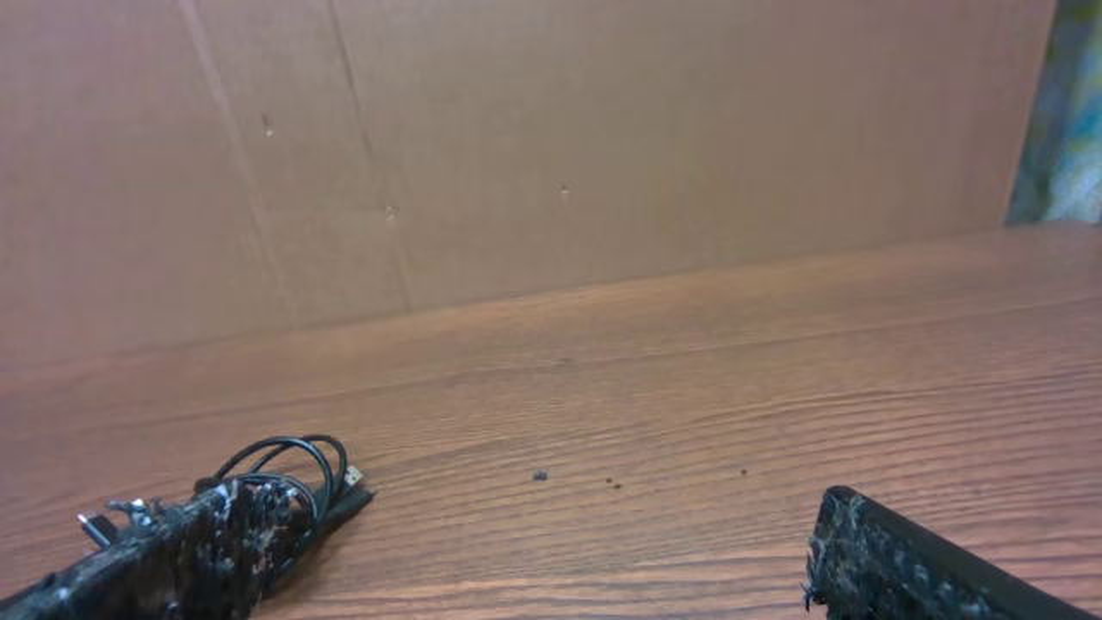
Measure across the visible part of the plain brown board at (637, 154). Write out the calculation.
Physical size ≈ 66.8 cm
Endpoints: (383, 154), (1016, 154)
Apparent size = 1016 − 383 = 633 px
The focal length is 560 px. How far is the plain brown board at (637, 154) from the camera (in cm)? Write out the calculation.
Depth = focal length × physical size / apparent size = 560 × 66.8 / 633 = 59.1 cm
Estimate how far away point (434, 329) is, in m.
0.599
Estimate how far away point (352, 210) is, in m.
0.609
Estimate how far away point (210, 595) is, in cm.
8.1
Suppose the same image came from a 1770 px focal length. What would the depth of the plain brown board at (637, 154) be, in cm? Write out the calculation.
Depth = focal length × physical size / apparent size = 1770 × 66.8 / 633 = 186.8 cm
